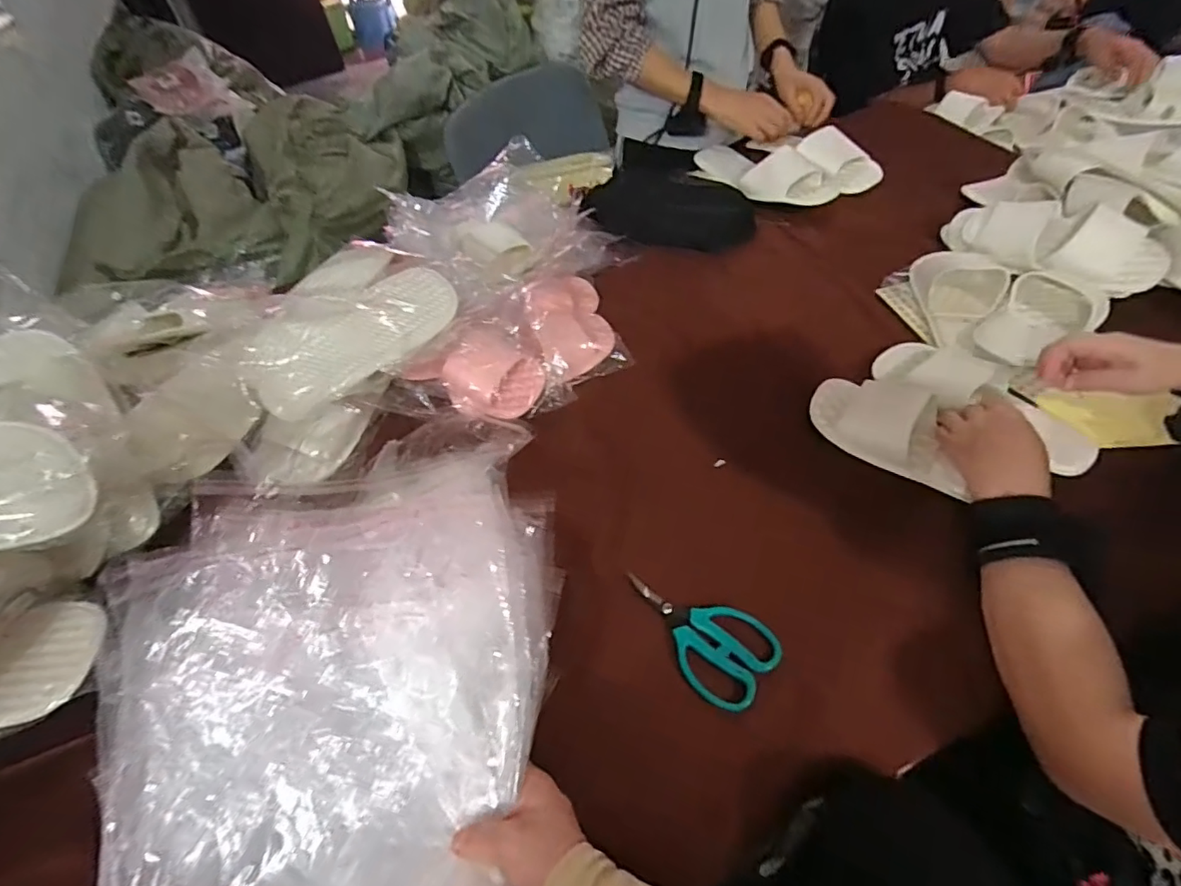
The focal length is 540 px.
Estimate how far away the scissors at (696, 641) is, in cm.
49.8
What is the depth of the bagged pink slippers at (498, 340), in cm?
70.8
